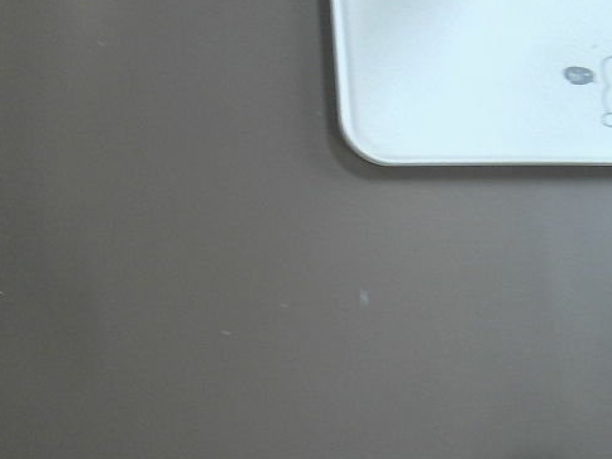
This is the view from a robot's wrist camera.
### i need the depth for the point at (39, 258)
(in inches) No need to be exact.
Around 13 in.

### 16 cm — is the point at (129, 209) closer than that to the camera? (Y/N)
N.

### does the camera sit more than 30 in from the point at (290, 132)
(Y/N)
N.

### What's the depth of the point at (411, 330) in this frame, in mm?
Around 381 mm.

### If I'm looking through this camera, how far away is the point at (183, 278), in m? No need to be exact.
Around 0.35 m.

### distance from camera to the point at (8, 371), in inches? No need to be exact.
Around 13 in.

